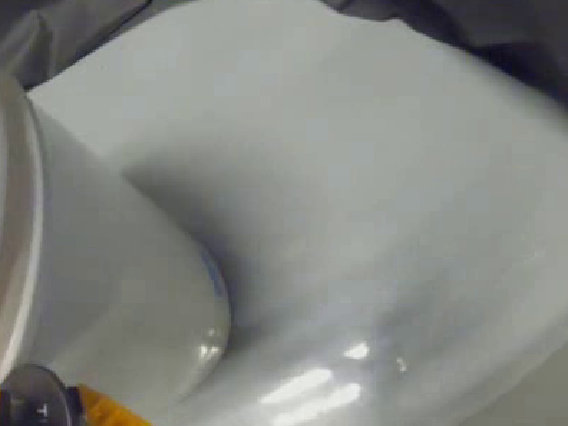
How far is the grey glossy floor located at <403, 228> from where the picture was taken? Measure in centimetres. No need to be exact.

53 centimetres.

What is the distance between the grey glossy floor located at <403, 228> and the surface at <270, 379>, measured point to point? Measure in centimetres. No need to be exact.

24 centimetres.

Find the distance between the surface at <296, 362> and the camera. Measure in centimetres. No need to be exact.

51 centimetres.

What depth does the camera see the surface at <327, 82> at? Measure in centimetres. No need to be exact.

62 centimetres.

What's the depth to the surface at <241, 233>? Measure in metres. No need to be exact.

0.58 metres.

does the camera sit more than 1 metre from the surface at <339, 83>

No.

